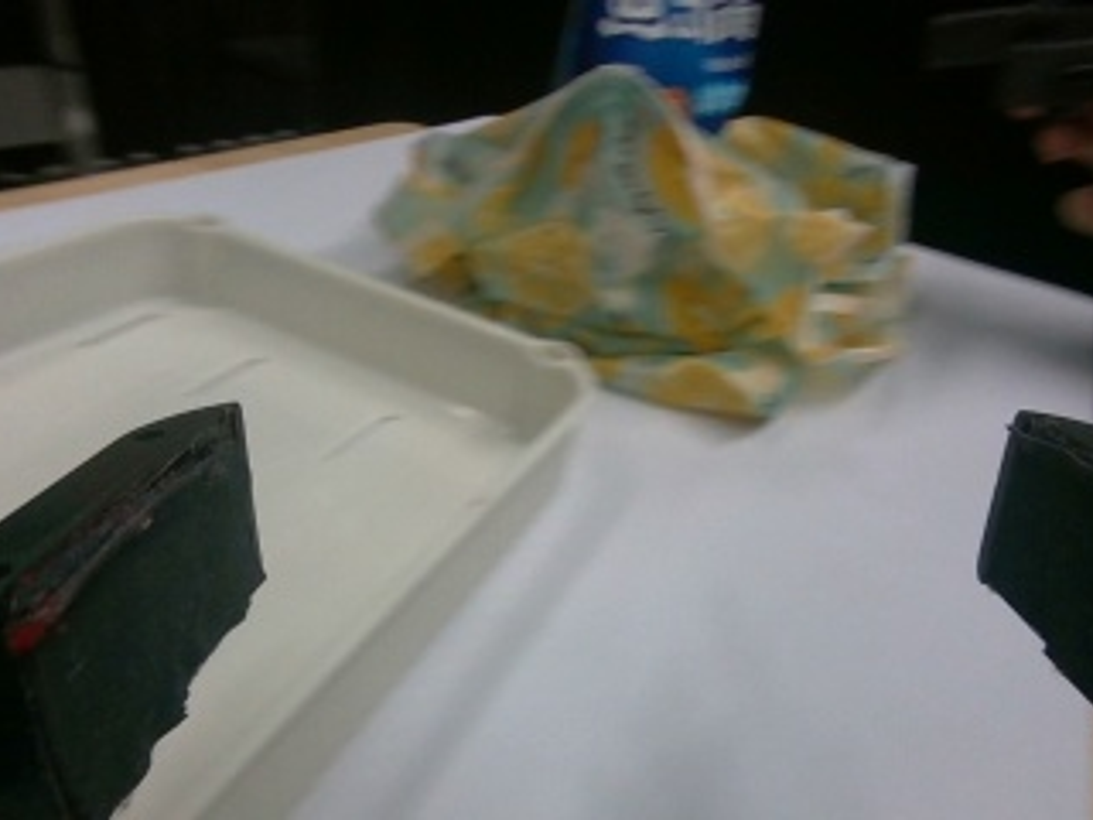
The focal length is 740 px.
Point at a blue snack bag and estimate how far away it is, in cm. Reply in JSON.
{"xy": [684, 39], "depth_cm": 33.3}
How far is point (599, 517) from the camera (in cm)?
24.5
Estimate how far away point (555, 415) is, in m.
0.251
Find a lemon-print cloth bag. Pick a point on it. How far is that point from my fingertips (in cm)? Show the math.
Where the fingertips would meet: at (617, 453), depth ≈ 11.2 cm
Lemon-print cloth bag: at (691, 251), depth ≈ 28.6 cm
Ahead = object depth - fingertip depth = 28.6 - 11.2 = 17.4 cm
Right of the fingertips ≈ 4.5 cm
Down from the fingertips ≈ -6.8 cm
Distance = √(ahead² + right² + down²) = √(17.4² + 4.5² + (-6.8)²) = 19.2 cm
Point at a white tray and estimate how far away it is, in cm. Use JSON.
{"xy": [5, 363], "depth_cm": 25.8}
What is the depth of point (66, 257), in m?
0.272
